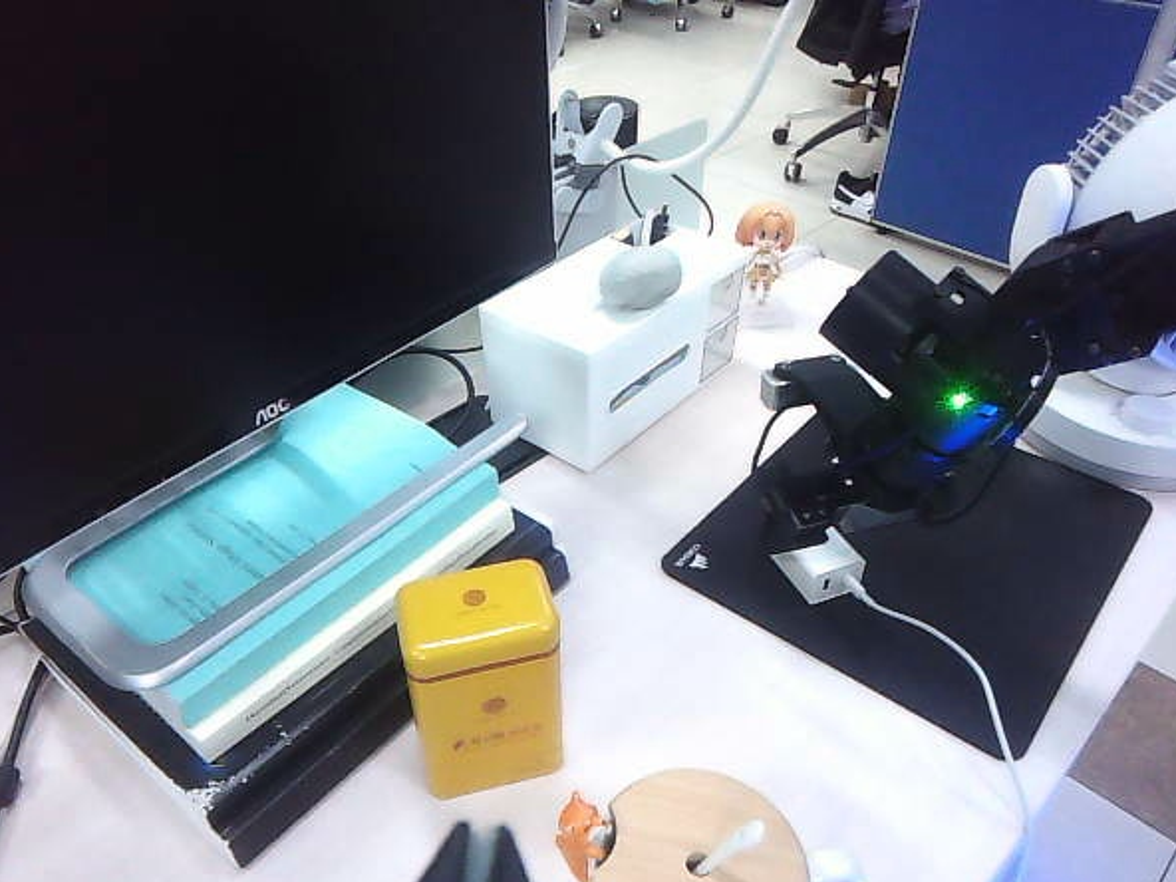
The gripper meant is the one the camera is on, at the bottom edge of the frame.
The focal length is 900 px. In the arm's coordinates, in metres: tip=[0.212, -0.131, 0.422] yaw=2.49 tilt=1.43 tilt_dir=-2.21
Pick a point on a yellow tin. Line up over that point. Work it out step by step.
Yellow tin: pixel (479, 630)
Going straight down, the gripper lands: below the picture
Offset right in the picture: about -0.061 m
Offset up in the picture: about 0.275 m
Picture right, in the arm's axes = (cos(yaw), sin(yaw)) = (cos(2.49), sin(2.49)) = (-0.795, 0.606)
Picture up, in the arm's axes = (-sin(yaw), cos(yaw)) = (-0.606, -0.795)
Move = offset right * picture right + offset up * picture up = -0.061 * (-0.795, 0.606) + 0.275 * (-0.606, -0.795) = (-0.118, -0.256) m
New position = tip + move = (0.212, -0.131) + (-0.118, -0.256) = (0.094, -0.387) m
Length of the move = sqrt((-0.118)^2 + (-0.256)^2) = 0.282 m
Lined up before moving (within 0.02 m)? 0.282 >= 0.02, so no
